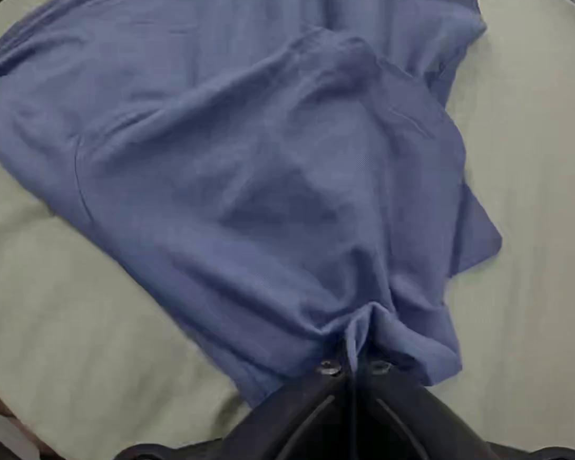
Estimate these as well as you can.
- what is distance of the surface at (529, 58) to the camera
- around 20.3 centimeters
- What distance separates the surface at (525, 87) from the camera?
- around 18.1 centimeters
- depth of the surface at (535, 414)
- around 9.1 centimeters
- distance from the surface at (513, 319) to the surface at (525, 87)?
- around 20.6 centimeters
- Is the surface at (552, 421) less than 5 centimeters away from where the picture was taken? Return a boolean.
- false
